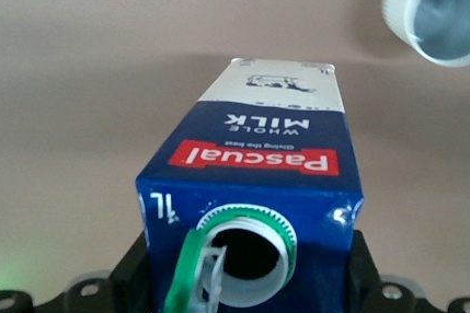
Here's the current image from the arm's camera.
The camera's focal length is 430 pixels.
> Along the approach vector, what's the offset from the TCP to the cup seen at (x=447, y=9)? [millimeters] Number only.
278
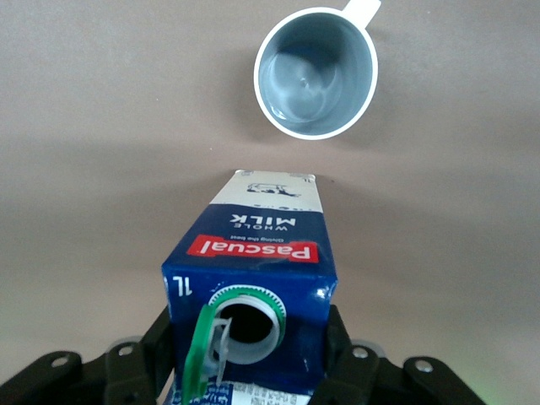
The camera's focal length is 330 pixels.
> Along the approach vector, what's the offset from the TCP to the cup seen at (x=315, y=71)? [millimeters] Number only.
147
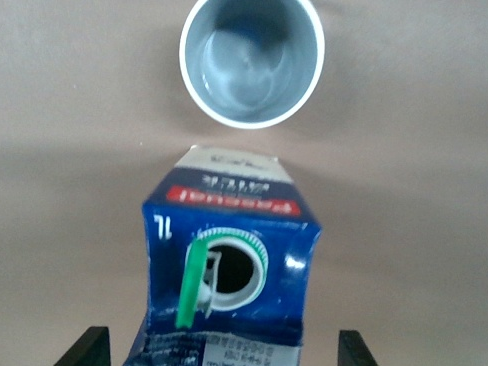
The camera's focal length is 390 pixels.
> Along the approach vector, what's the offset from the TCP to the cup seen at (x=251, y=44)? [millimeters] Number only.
150
